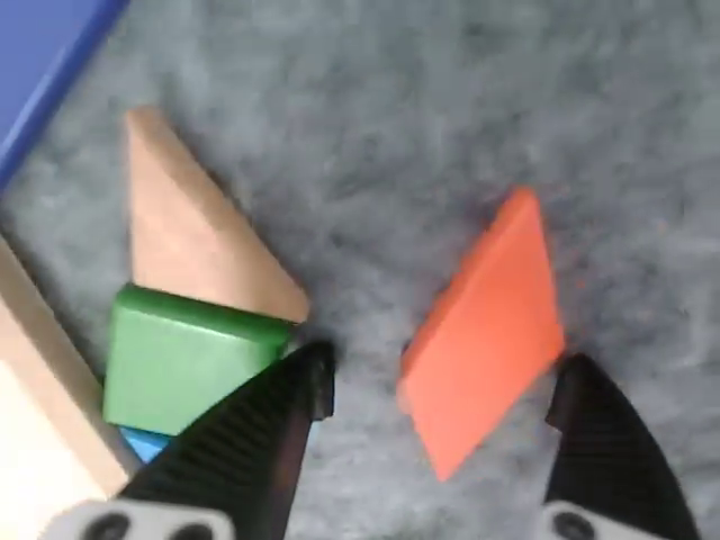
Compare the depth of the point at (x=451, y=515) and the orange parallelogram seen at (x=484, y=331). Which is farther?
I'd go with the point at (x=451, y=515).
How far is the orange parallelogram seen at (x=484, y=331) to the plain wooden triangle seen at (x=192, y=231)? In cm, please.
Looks like 6.4 cm.
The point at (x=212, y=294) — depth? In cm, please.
The depth is 11.1 cm.
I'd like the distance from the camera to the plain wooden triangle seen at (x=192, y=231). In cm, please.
Roughly 10.2 cm from the viewpoint.
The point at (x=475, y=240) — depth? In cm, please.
Close to 10.3 cm.
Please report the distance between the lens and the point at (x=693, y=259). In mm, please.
It's 102 mm away.
